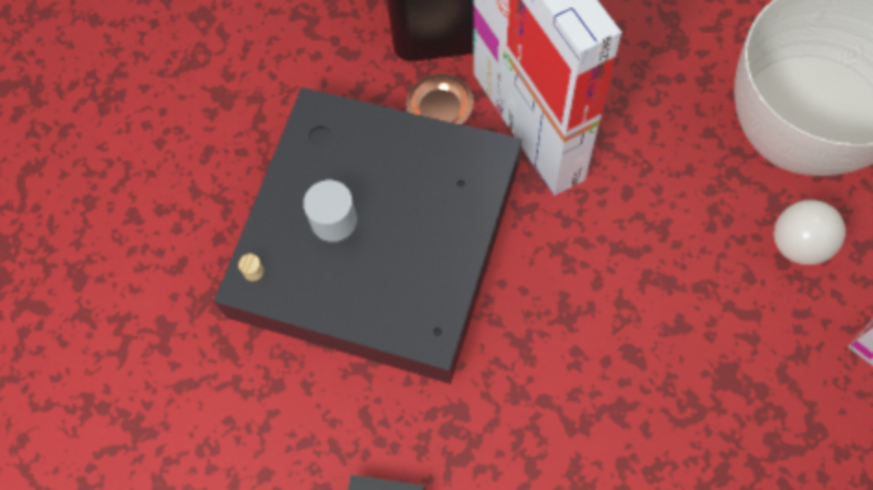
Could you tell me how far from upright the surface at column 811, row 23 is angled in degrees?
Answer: 13
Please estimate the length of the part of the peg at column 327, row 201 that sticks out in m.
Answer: 0.029
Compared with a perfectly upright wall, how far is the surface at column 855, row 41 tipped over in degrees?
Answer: 18
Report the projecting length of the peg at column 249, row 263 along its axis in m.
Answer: 0.014
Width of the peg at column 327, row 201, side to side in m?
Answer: 0.032
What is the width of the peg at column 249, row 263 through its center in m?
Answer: 0.014
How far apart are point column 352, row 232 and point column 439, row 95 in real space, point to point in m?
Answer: 0.145
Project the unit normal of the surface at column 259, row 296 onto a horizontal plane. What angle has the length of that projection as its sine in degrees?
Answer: 0
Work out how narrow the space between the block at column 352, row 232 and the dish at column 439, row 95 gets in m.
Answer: 0.005
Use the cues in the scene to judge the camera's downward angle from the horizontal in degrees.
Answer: 67
